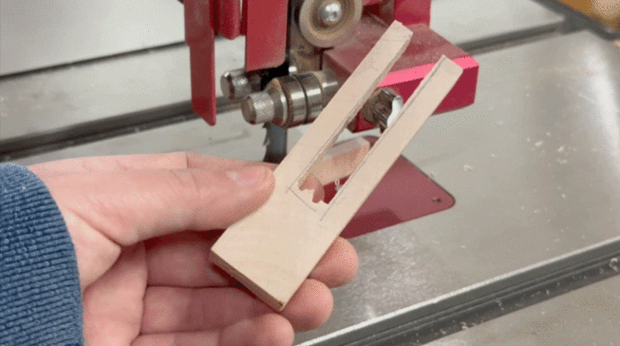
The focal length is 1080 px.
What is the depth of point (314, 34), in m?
0.539
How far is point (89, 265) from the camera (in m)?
0.470
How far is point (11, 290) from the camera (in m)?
0.437
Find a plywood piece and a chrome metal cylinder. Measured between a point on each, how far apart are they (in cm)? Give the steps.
Plywood piece: pixel (294, 211), depth ≈ 49.2 cm
Chrome metal cylinder: pixel (290, 99), depth ≈ 52.8 cm
Gap in the image plane ≈ 5.3 cm
Depth gap = 52.8 - 49.2 = 3.6 cm
Distance = √(gap in the image plane² + depth gap²) = √(5.3² + 3.6²) = 6.4 cm
